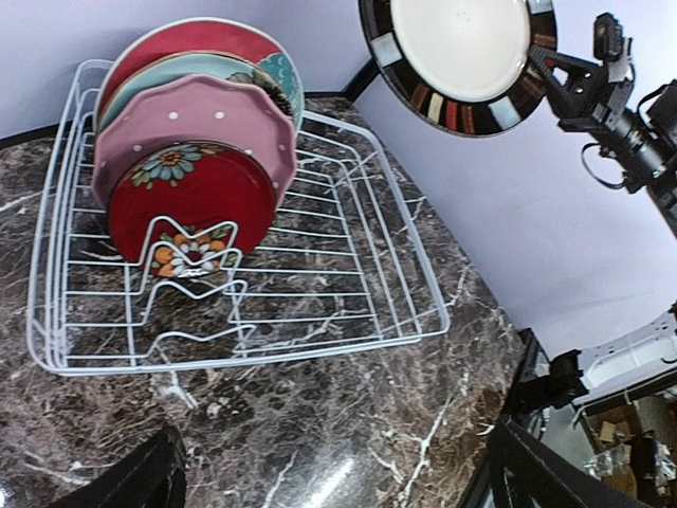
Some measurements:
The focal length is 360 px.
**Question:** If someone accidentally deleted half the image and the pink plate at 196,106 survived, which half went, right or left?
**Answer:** right

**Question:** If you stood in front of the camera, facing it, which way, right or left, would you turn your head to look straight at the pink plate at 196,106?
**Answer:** right

